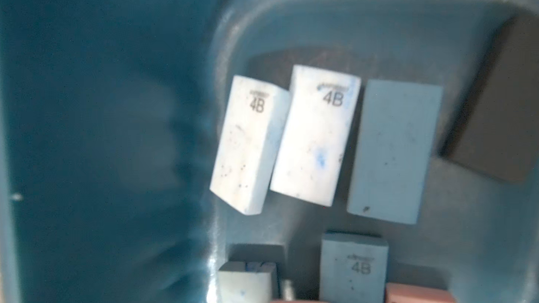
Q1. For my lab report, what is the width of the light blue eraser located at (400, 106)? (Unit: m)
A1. 0.024 m

